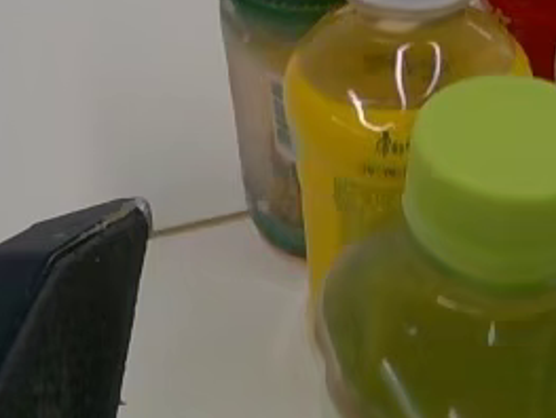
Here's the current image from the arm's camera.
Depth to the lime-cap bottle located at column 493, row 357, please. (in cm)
12.6 centimeters
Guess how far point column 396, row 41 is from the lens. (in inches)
7.1 inches
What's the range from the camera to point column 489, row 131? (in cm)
12.1 centimeters
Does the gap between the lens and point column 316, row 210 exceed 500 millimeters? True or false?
false
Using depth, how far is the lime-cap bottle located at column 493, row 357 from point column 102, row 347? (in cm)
6.5 centimeters
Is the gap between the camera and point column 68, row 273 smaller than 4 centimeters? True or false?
false
